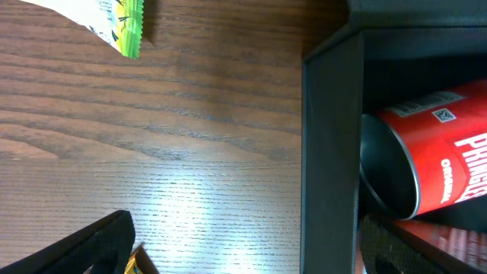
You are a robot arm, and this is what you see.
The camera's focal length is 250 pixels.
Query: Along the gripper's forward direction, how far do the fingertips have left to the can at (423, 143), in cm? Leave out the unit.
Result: 4.1
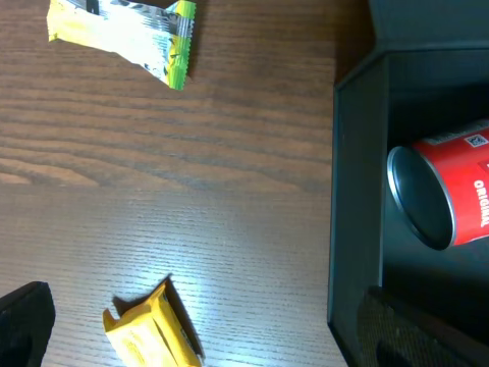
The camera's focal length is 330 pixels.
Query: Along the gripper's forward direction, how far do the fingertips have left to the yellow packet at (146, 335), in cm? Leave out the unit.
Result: 9.9
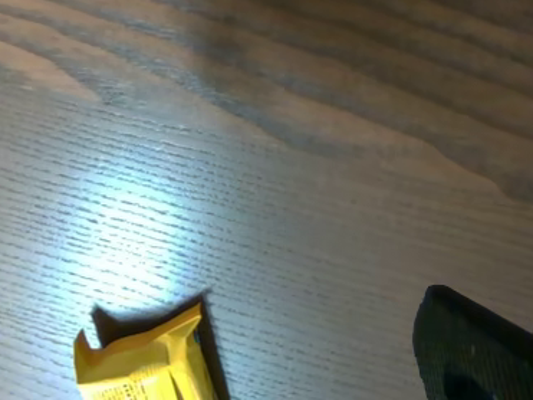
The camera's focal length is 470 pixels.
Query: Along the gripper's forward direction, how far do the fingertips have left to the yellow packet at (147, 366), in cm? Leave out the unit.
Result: 5.6
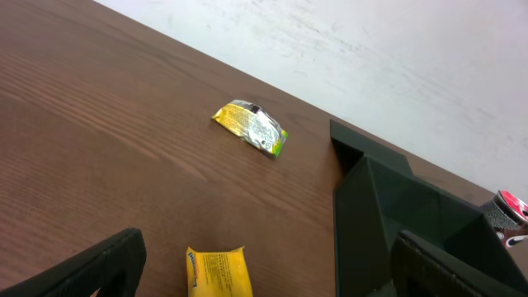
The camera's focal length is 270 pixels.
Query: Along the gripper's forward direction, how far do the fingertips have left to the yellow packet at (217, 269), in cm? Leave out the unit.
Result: 8.2
